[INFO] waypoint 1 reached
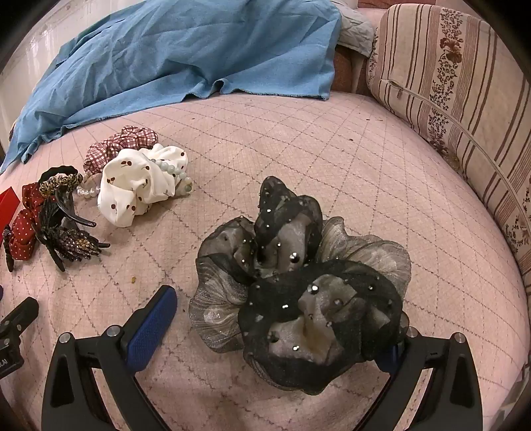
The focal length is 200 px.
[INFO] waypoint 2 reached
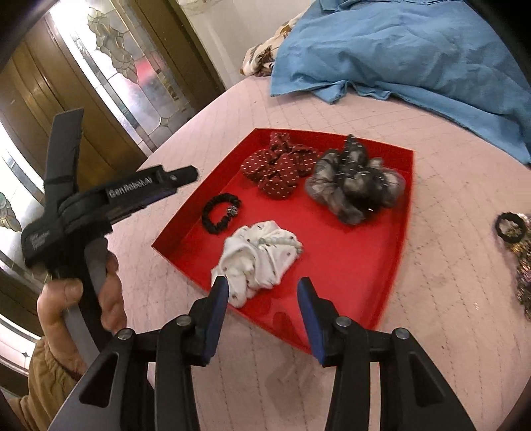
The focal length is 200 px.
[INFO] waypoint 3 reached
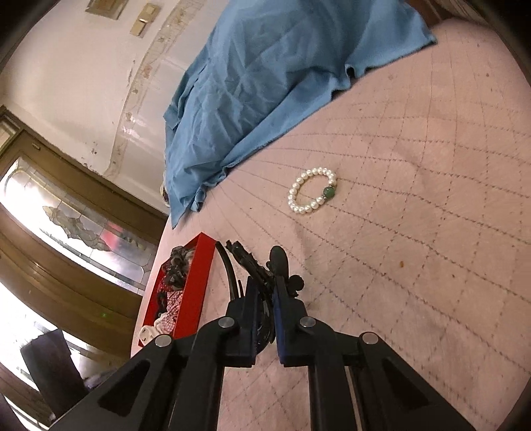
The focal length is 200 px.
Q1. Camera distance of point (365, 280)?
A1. Approximately 13.6 cm

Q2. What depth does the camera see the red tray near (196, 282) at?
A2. Approximately 31.7 cm

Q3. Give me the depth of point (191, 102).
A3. Approximately 56.3 cm

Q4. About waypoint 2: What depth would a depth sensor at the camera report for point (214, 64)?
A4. Approximately 81.3 cm

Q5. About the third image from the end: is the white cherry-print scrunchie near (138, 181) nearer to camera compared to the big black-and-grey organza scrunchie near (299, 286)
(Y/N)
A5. N

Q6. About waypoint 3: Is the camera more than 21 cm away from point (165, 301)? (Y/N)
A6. Y

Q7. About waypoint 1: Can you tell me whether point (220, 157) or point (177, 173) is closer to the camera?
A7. Point (177, 173)

